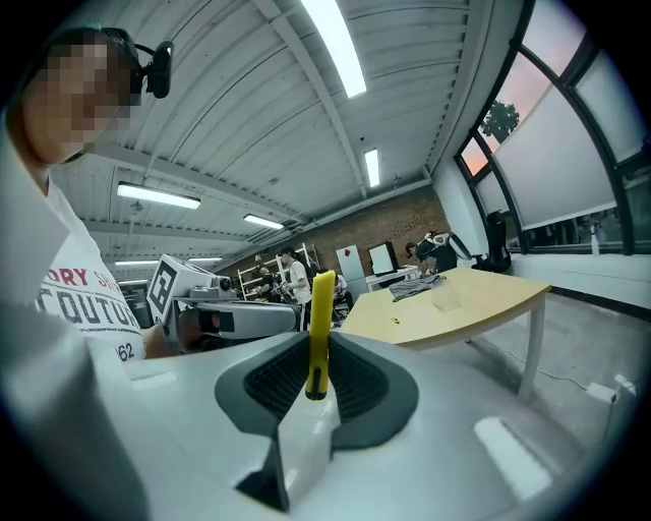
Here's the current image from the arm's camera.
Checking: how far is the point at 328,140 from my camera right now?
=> Approx. 196.5 centimeters.
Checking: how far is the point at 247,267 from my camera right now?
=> Approx. 537.6 centimeters.
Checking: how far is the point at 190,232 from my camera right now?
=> Approx. 310.3 centimeters.
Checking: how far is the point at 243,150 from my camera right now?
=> Approx. 167.4 centimeters.
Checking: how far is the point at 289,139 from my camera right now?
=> Approx. 177.0 centimeters.
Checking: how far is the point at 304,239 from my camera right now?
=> Approx. 498.9 centimeters.
